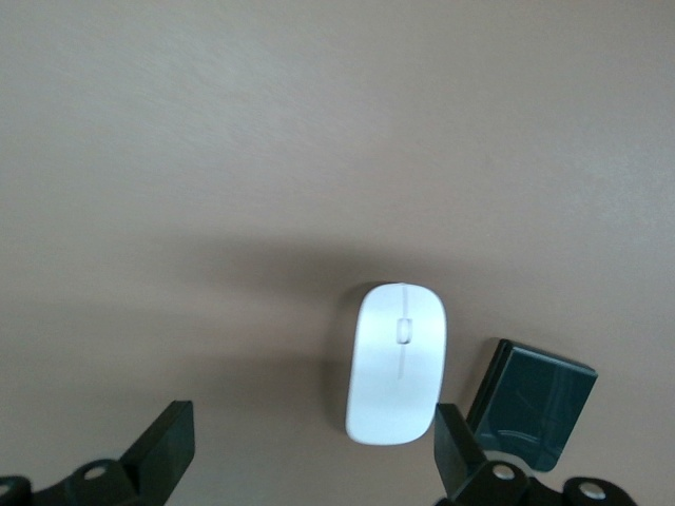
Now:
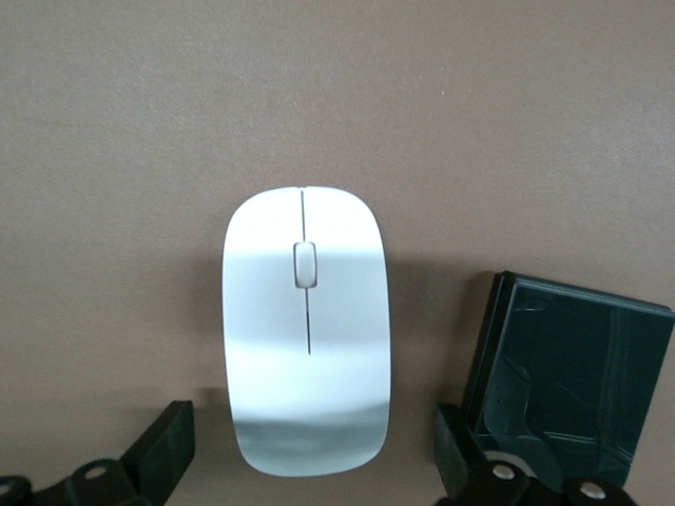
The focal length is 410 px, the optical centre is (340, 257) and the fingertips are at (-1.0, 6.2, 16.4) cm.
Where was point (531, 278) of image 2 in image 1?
[521, 346]
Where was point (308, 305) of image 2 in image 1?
[402, 353]
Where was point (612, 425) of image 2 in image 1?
[551, 433]
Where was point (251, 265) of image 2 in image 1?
[373, 328]
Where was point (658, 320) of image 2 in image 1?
[587, 377]
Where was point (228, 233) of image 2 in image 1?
[361, 309]
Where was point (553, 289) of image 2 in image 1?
[532, 353]
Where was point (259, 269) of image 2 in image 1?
[378, 331]
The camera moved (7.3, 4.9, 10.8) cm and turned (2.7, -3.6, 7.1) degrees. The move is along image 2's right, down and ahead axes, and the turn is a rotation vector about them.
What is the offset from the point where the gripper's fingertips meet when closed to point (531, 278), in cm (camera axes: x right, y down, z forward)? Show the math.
Same point in image 1: (521, 346)
Lens distortion: small
Corrected for the turn = (521, 346) rotated by (-2.7, 3.6, -7.1) degrees = (566, 344)
Parallax in y = 344 - 278 = 66 px
Pixels from centre = 344 - 257 = 87 px
Depth = (focal length * move down - pixels from centre * move ahead) / parallax = (410 * 4.9 - 87 * 10.8) / 66 = (2009 - 939.6) / 66 = 1069.4 / 66 = 16.2 cm
Right of the camera = (x - centre x) * depth / focal length = (531 - 340) * 16.2 / 410 = 7.5 cm
Down from the camera = (y - centre y) * depth / focal length = (278 - 257) * 16.2 / 410 = 0.8 cm
From the fingertips = (right, down, depth) - fingertips = (7.5, 0.8, 16.2) - (-1.0, 6.2, 16.4) = (8.5, -5.4, -0.2) cm
Is that point where the fingertips would close? no
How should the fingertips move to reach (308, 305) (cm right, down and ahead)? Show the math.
Same point in image 1: (402, 353)
Lens distortion: small
Corrected for the turn = (402, 353) rotated by (-2.7, 3.6, -7.1) degrees = (442, 365)
Parallax in x = 442 - 308 = 134 px
Pixels from centre = 442 - 340 = 102 px
Depth = (focal length * move right - pixels from centre * move ahead) / parallax = (410 * 7.3 - 102 * 10.8) / 134 = (2993 - 1101.6) / 134 = 1891.4 / 134 = 14.1 cm
Right of the camera = (x - centre x) * depth / focal length = (308 - 340) * 14.1 / 410 = -1.1 cm
Down from the camera = (y - centre y) * depth / focal length = (305 - 257) * 14.1 / 410 = 1.7 cm
From the fingertips = (right, down, depth) - fingertips = (-1.1, 1.7, 14.1) - (-1.0, 6.2, 16.4) = (-0.1, -4.5, -2.3) cm
Is that point where the fingertips would close? no
